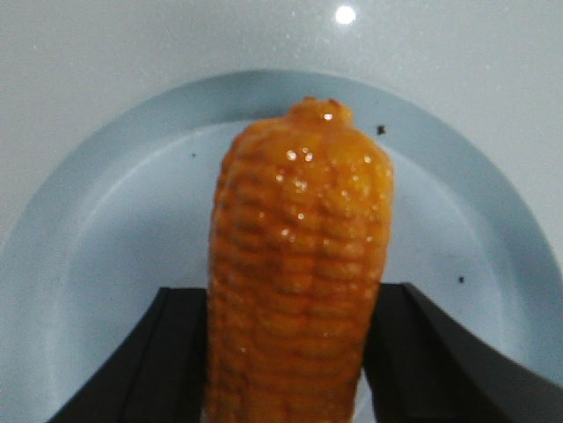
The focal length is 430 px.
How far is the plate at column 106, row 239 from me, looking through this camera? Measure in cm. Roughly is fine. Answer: ~15 cm
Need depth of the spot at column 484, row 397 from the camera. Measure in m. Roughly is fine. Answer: ~0.07 m
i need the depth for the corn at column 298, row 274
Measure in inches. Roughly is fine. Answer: ~3 in
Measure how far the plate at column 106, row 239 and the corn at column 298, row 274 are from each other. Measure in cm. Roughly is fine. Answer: ~9 cm
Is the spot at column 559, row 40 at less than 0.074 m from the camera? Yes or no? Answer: no
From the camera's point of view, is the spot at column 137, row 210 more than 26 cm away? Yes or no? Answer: no
